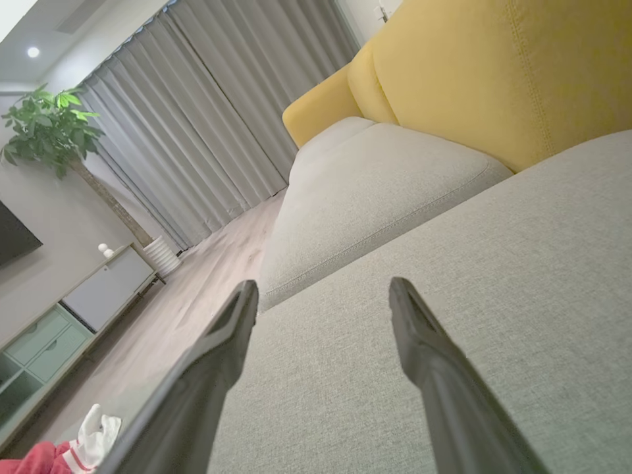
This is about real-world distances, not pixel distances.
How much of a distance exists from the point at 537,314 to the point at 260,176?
367.3cm

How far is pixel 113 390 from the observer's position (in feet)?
5.226

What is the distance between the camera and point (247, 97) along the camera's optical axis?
345.2 centimetres

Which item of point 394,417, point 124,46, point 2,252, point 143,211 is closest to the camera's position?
point 394,417

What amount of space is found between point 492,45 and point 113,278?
2814mm

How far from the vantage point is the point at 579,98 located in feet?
1.528

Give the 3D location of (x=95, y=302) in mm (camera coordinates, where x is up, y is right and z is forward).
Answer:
(-467, -1572, 2273)

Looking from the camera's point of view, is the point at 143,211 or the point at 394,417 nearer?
the point at 394,417

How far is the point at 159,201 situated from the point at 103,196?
75.9 cm

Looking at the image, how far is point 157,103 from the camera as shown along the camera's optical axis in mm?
3481

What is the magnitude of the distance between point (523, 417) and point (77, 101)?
3.808 meters

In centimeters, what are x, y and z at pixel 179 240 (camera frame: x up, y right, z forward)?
(-4.9, -168.3, 401.4)

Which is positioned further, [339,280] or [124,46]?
[124,46]

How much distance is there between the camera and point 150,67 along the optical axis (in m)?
3.363

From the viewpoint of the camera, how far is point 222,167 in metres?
3.706

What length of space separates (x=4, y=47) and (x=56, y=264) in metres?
1.849

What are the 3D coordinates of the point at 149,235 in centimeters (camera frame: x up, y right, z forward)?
(1.4, -170.5, 332.8)

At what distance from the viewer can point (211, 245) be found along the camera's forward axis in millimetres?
3280

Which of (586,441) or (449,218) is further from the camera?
(449,218)

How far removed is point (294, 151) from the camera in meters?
3.638

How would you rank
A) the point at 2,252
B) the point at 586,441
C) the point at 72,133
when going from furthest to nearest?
the point at 72,133 > the point at 2,252 > the point at 586,441

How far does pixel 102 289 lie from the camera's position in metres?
2.382

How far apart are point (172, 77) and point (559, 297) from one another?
393.2 centimetres
